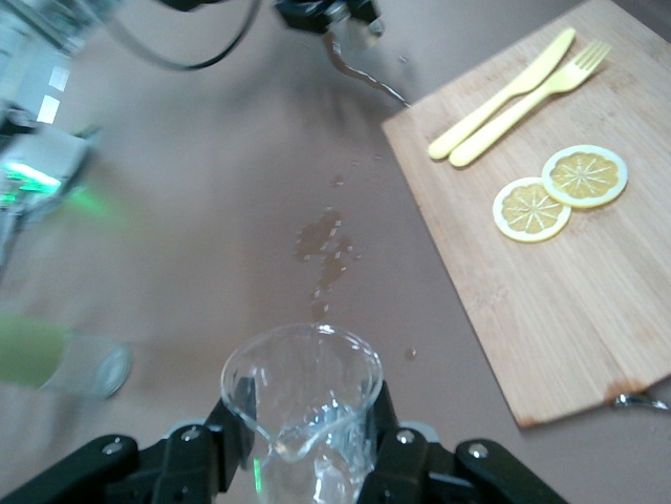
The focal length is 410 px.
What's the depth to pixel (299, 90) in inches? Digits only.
22.9
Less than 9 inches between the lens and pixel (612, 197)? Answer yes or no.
no
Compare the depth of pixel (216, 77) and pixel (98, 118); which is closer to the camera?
pixel (216, 77)
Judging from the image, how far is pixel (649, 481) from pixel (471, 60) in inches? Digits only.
16.0
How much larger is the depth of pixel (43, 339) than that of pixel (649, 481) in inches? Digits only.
7.7
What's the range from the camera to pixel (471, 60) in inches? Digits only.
17.6
